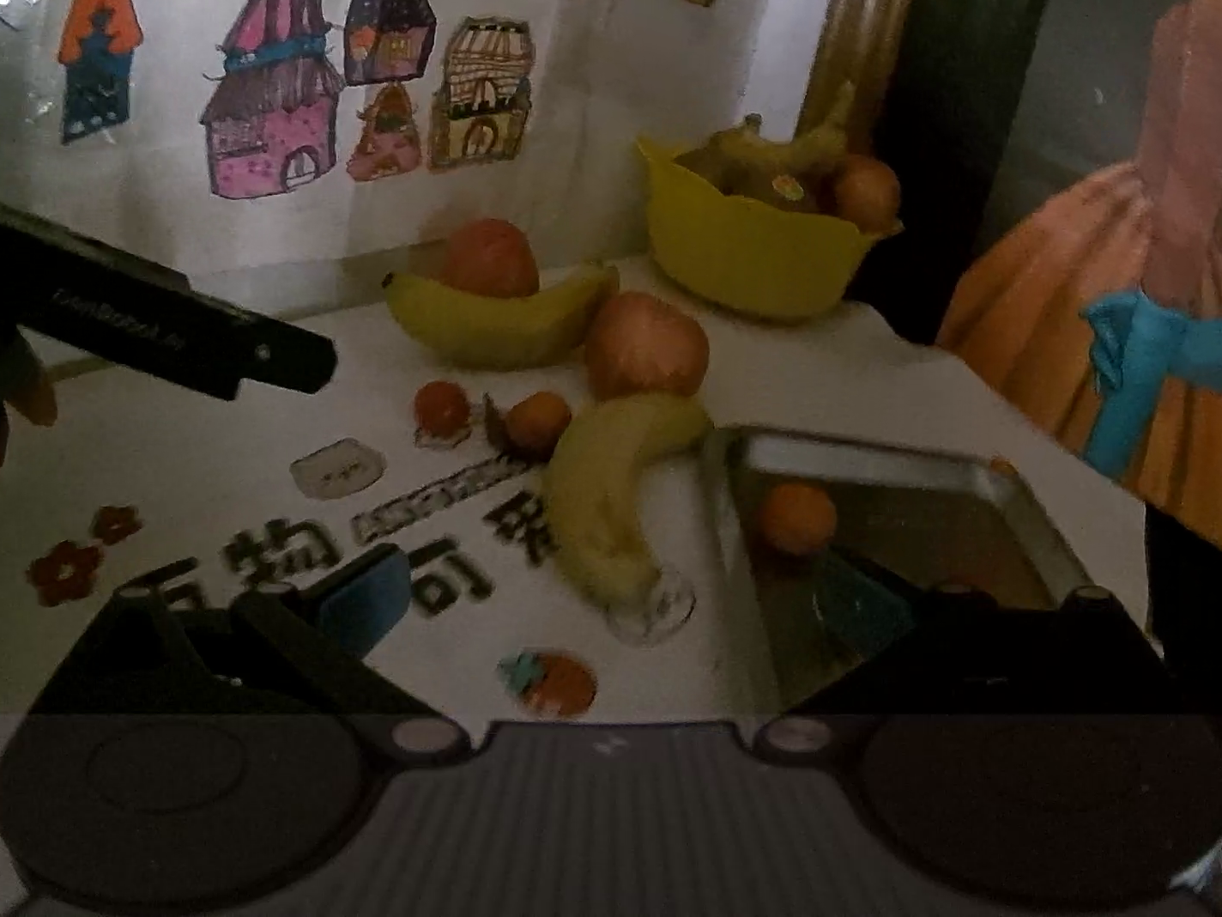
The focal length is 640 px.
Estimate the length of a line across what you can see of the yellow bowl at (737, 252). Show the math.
True size ≈ 16.5 cm
Edge pixels: (649, 203), (844, 290)
Size in pixels = √((844 - 649)² + (290 - 203)²) = 214 px
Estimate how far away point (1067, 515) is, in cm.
34.5
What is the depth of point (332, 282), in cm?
35.9
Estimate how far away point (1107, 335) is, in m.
0.578
